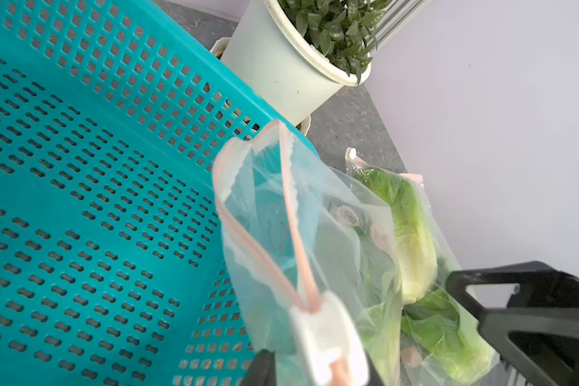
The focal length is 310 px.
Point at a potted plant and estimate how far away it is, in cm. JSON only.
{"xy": [301, 44], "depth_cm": 30.6}
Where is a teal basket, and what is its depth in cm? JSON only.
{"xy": [54, 348], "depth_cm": 20.7}
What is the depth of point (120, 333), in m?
0.235
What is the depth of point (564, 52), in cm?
53.7
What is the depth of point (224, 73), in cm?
26.9
